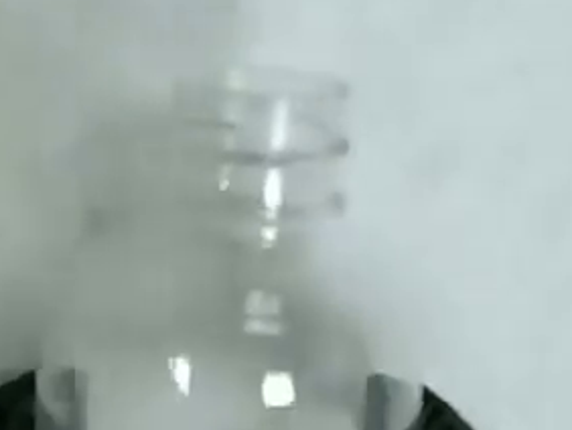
[INFO] camera depth of the spot at (x=441, y=388): 14 cm
[INFO] depth of the spot at (x=404, y=94): 12 cm
[INFO] estimated depth of the spot at (x=82, y=248): 12 cm
